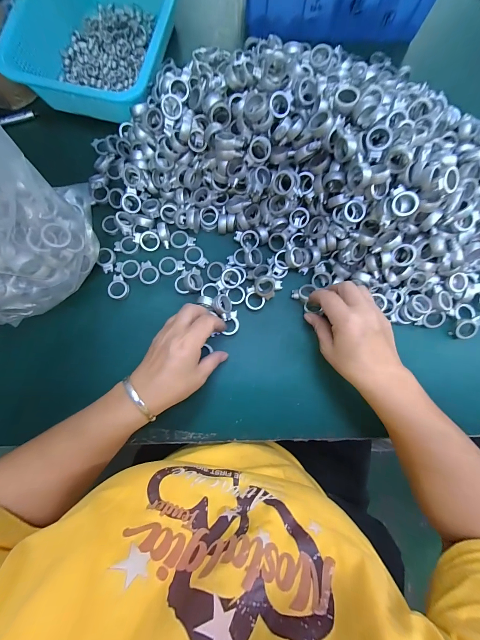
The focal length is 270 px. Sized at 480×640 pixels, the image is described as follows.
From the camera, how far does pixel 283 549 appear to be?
19.1cm

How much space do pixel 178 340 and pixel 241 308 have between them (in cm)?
10.9

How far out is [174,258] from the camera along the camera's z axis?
1.177 feet

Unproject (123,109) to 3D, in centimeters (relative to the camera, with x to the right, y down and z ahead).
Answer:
(-15.5, -28.1, 35.4)

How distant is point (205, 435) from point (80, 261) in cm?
25.5

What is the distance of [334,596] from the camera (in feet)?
0.563

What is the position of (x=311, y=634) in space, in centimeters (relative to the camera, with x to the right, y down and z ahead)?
(4.0, 17.7, 15.0)

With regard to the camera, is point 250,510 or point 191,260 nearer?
point 250,510

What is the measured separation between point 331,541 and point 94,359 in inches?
12.93

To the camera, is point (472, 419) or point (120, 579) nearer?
point (120, 579)

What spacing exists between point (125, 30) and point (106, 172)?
24.0 centimetres

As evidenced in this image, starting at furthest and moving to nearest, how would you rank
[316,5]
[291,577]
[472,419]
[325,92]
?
[316,5], [472,419], [325,92], [291,577]

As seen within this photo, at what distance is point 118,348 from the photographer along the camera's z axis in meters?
0.359

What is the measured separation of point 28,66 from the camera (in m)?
0.383

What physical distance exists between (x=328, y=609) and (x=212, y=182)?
1.350ft

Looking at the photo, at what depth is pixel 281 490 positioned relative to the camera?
0.785ft

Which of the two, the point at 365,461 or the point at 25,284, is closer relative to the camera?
the point at 25,284

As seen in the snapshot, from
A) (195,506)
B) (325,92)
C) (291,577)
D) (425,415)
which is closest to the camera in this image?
(291,577)

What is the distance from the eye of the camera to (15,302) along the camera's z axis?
28.3 centimetres

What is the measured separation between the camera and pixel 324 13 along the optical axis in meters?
0.398

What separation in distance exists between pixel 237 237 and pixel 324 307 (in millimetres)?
154

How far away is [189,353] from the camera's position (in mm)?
276

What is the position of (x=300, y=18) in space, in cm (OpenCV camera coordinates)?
(9.1, -45.5, 40.0)
